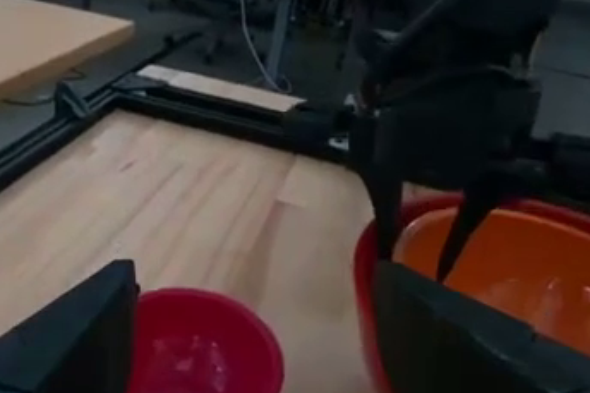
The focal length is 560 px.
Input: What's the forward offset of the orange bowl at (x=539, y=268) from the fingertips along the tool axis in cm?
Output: I'd say 24.5cm.
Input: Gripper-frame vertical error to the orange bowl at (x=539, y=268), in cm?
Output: Move the gripper 12.3cm down.
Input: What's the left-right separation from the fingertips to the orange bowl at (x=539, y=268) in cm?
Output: It comes to 21.2cm right.
